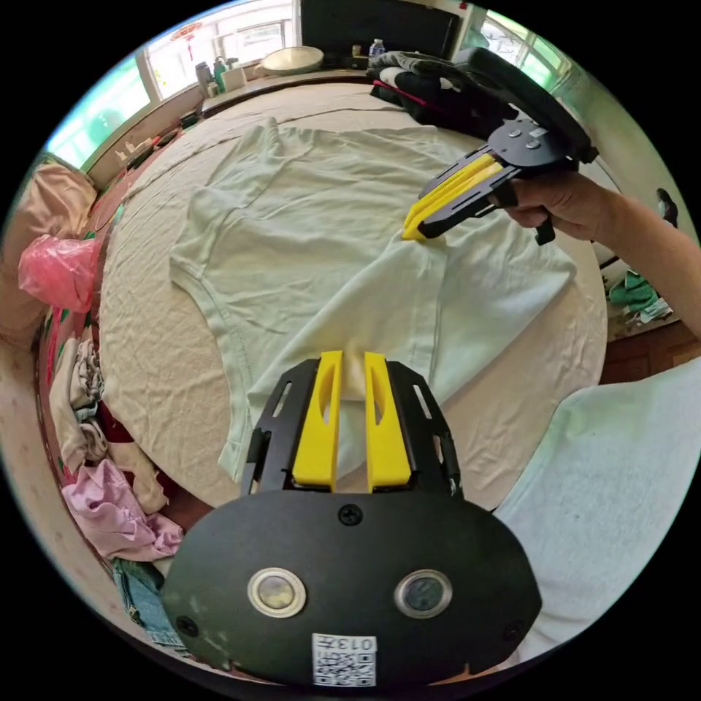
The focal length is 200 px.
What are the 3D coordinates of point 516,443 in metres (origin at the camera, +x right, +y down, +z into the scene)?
(0.193, 0.105, 0.184)

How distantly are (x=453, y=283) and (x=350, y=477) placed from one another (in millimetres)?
225

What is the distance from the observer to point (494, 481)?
177mm

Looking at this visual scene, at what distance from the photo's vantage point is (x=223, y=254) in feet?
0.62

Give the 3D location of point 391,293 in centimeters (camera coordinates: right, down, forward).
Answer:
(3.4, -5.8, 18.6)

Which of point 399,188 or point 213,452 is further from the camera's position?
point 399,188

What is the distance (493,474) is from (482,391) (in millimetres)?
102

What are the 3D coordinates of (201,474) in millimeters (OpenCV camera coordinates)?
(-164, 128, 161)

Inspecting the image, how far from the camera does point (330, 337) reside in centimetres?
18.5

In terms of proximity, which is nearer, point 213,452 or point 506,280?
point 213,452

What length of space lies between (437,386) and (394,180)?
280 millimetres

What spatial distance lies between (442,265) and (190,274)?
0.950 feet

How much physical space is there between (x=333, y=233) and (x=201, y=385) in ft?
0.71

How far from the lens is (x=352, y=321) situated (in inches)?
7.19

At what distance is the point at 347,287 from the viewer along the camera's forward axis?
0.18 m

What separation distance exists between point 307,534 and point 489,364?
0.743 ft

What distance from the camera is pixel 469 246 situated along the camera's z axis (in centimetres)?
21.2

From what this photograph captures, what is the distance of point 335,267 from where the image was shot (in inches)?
7.76

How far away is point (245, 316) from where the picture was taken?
186 millimetres

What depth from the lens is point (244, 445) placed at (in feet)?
0.53
